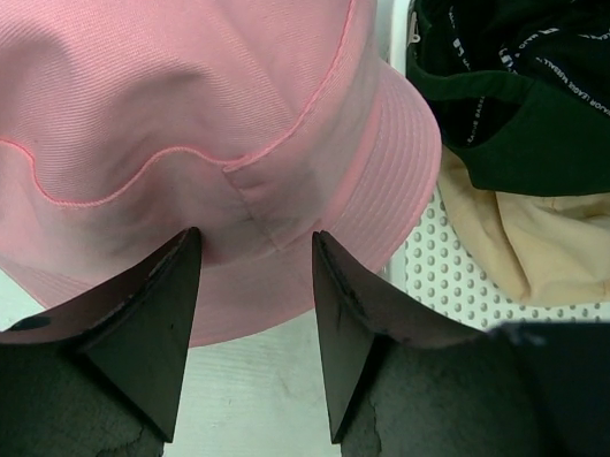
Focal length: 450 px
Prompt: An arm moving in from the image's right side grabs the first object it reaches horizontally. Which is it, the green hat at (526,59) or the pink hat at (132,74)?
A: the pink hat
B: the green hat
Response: B: the green hat

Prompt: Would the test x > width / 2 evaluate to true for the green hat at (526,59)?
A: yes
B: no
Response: A: yes

